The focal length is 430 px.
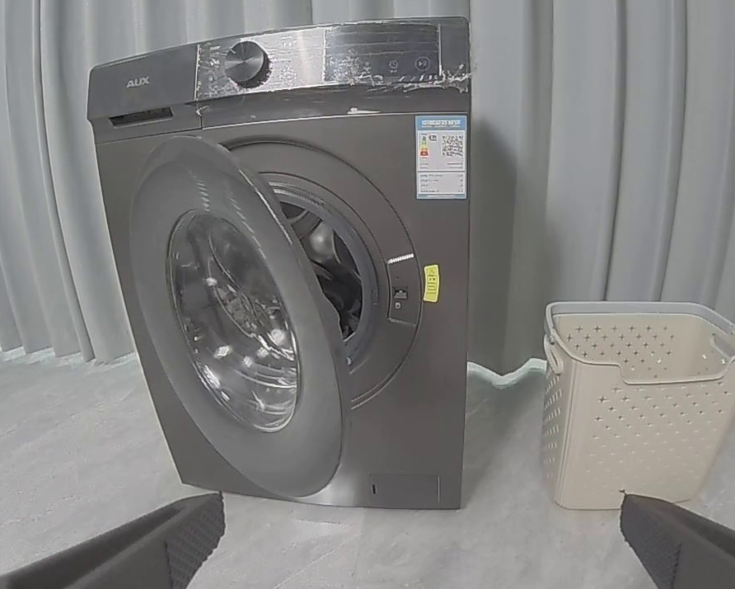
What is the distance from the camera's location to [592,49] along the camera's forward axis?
0.899m

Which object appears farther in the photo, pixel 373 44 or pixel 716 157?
pixel 716 157

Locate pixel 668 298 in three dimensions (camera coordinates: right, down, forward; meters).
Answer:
(0.896, 0.014, 1.095)

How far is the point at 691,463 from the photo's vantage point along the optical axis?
64.4 cm

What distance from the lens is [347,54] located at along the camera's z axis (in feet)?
1.676

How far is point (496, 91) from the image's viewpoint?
97.7cm

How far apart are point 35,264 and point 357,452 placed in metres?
1.329

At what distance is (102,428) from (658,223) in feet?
5.440

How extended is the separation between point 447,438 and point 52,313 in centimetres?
145.7

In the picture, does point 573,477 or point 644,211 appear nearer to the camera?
point 573,477

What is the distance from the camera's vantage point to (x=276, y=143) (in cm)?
57.6

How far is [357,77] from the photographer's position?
51.3cm

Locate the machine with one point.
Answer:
(281, 262)

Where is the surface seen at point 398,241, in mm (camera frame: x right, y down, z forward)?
(43, -75, 598)

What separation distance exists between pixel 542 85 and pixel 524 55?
0.320ft

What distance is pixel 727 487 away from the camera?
68.4cm

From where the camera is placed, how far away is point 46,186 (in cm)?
117.4

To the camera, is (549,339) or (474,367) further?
(474,367)
